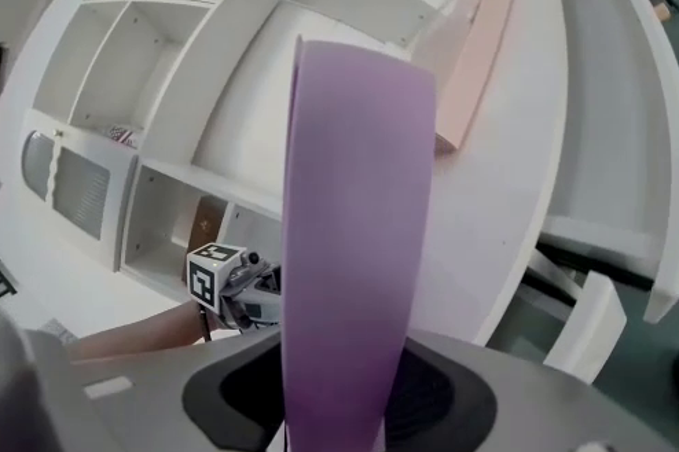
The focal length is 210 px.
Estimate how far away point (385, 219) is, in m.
0.07
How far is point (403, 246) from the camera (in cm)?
7.1
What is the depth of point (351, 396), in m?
0.07
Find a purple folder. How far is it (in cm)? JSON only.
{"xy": [352, 290], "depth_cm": 6.9}
